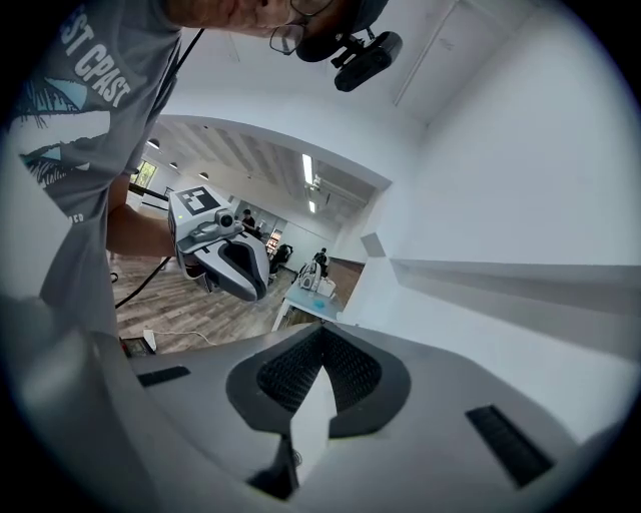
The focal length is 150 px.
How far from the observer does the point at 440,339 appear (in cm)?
51.8

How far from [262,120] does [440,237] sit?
1728 millimetres

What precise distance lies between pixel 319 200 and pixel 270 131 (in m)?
3.21

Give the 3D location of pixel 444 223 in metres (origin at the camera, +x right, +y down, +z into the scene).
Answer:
(0.584, -0.134, 0.607)

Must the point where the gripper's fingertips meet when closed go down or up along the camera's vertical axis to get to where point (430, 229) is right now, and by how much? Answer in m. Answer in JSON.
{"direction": "up", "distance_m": 0.170}

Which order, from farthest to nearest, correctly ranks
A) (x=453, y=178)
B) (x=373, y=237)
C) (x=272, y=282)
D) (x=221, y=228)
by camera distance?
(x=272, y=282), (x=373, y=237), (x=453, y=178), (x=221, y=228)

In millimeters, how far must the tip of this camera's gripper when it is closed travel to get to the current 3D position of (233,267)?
126

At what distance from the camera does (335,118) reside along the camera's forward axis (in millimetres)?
1136

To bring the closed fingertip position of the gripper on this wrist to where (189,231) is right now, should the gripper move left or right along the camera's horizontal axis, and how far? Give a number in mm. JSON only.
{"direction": "left", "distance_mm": 181}

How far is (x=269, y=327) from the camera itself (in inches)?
80.81

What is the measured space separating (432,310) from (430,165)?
1035mm

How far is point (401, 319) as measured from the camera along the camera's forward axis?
0.85 meters

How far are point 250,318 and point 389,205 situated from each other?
7.520 ft

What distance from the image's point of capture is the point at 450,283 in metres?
0.60

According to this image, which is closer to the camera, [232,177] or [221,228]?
[221,228]

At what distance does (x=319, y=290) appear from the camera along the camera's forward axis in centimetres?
224.1

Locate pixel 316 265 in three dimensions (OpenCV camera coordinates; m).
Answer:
(-0.087, 0.194, 2.196)

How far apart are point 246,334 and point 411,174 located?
2.49 meters

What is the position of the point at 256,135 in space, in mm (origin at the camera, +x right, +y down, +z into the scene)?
(-700, -1230, 1292)

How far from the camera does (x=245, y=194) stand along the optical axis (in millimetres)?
5306

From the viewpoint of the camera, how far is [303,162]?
2742mm

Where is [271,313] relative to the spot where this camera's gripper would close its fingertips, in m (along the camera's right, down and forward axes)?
(-0.901, 1.041, 2.396)

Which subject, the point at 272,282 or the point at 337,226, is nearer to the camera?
the point at 272,282

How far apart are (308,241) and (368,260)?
13.358 feet

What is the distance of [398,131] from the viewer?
1.15 metres

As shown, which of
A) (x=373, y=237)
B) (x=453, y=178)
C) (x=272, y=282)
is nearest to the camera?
(x=453, y=178)

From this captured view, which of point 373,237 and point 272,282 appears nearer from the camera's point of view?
point 373,237
